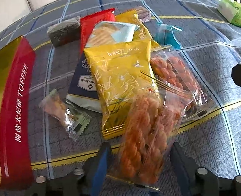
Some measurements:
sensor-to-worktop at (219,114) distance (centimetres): 12.0
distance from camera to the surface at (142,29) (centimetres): 17.8
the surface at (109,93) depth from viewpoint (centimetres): 12.1
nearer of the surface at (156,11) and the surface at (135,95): surface at (135,95)
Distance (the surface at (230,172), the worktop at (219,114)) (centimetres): 6.7
